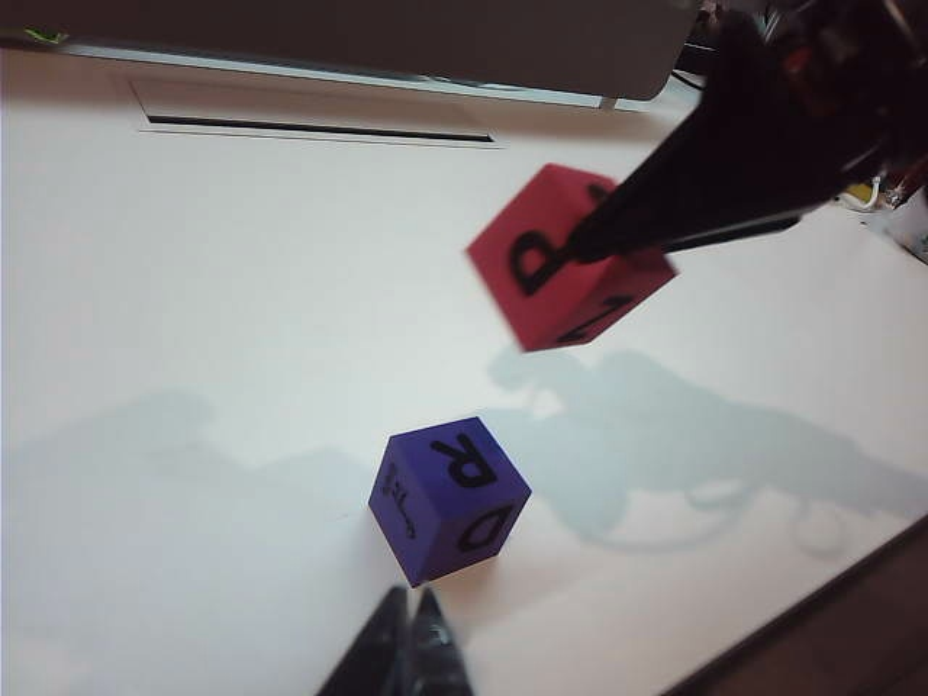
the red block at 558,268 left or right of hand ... right
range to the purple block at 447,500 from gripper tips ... 19.4 cm
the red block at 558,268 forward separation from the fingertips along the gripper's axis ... 16.9 cm
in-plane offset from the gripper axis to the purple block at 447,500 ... left by 0.5 cm, down by 11.8 cm
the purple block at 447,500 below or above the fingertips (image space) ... above
